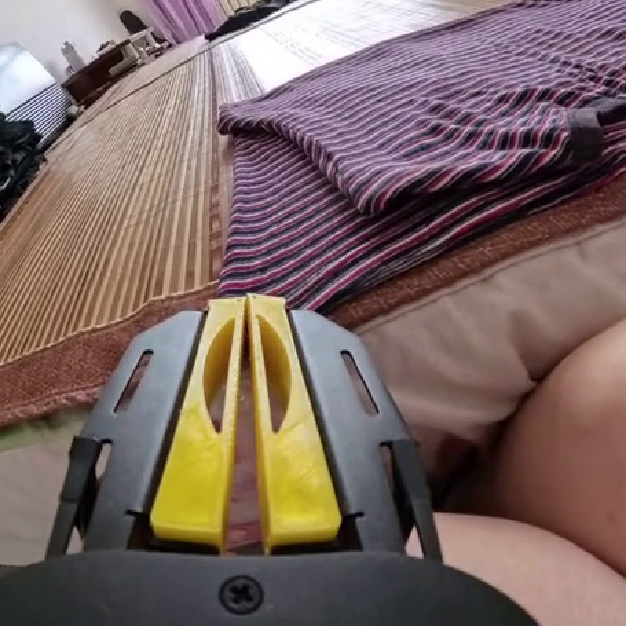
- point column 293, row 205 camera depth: 25.8 cm
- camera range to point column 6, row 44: 134.2 cm
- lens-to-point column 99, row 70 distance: 183.9 cm
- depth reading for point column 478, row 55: 32.9 cm
